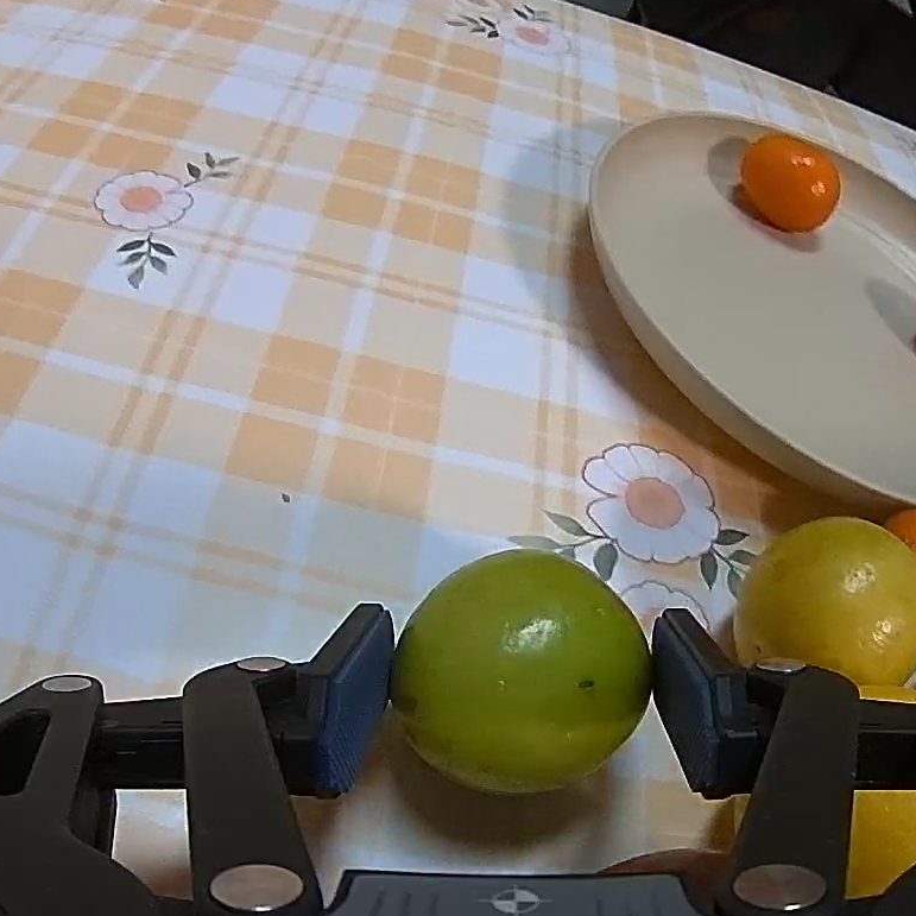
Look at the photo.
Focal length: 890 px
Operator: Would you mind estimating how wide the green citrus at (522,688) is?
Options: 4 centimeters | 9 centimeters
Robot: 4 centimeters
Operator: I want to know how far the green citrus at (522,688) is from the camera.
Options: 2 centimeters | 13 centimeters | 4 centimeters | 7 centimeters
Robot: 13 centimeters
